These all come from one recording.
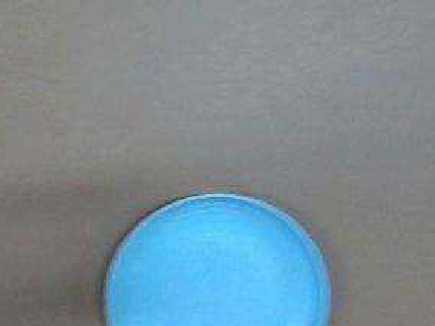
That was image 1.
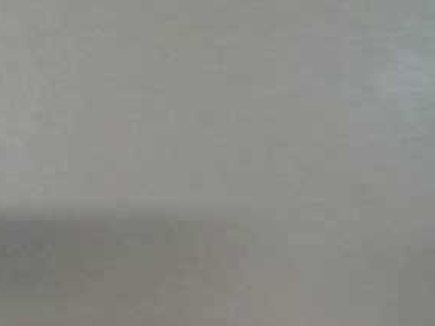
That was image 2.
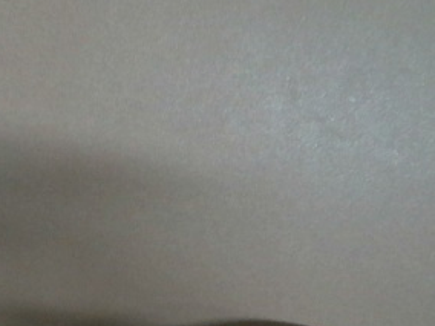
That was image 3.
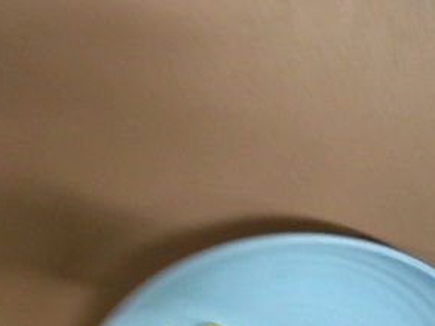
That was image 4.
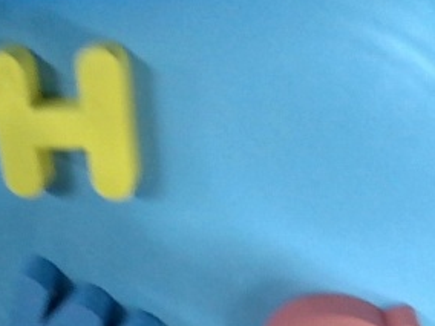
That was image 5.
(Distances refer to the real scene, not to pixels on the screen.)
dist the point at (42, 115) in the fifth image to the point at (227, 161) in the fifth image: 39 mm.
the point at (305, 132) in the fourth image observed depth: 245 mm.
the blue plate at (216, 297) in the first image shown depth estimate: 540 mm.
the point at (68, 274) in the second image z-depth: 201 mm.
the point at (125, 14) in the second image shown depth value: 201 mm.
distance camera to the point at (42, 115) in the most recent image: 117 mm.
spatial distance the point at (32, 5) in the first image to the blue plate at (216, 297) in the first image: 304 mm.
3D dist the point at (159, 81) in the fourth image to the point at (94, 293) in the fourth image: 98 mm.
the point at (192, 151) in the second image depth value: 199 mm.
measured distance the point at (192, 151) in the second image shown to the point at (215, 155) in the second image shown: 8 mm.
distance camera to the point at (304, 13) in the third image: 236 mm.
